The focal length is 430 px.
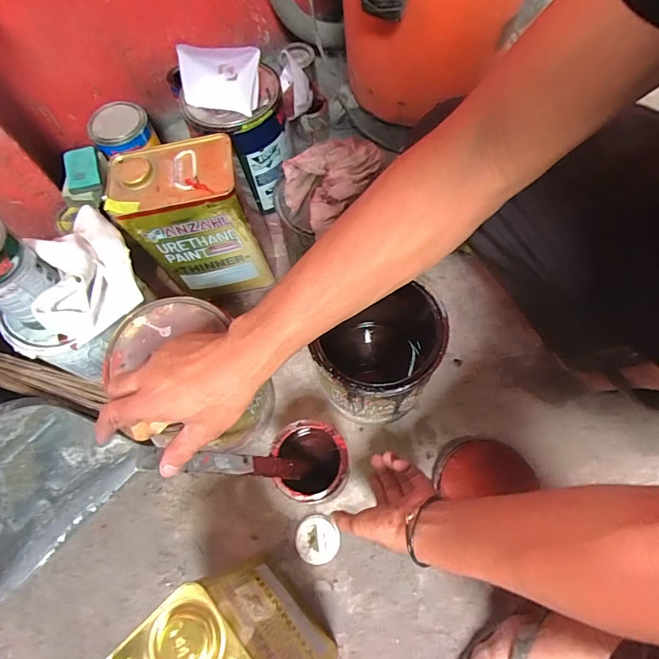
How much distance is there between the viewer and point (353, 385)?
0.473 m

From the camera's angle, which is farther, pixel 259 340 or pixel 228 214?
pixel 228 214

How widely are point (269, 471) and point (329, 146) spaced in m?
0.425

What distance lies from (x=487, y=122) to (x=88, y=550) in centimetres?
68.1

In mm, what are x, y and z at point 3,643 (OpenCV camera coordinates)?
(-407, 392, 532)

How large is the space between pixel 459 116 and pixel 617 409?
1.791 ft

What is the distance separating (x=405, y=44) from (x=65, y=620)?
91.6 cm

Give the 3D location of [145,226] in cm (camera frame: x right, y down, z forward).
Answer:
(-23.2, -13.0, 53.8)

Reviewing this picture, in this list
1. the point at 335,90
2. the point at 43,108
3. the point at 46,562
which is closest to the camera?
the point at 46,562

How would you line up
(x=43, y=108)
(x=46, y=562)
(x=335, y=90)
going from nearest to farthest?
(x=46, y=562)
(x=43, y=108)
(x=335, y=90)

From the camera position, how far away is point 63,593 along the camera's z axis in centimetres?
55.7

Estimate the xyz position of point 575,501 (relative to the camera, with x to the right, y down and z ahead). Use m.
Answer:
(0.172, 0.121, 0.299)

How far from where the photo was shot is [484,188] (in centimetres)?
29.1

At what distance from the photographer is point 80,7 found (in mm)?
623

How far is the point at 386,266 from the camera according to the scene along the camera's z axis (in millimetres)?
315

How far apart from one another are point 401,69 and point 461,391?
0.517 metres

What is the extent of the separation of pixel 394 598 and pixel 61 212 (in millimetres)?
747

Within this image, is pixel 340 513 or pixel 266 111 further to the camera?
pixel 266 111

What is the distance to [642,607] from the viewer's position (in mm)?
240

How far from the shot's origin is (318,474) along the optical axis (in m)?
0.591

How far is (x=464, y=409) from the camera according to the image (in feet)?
2.124

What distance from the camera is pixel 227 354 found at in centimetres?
35.3
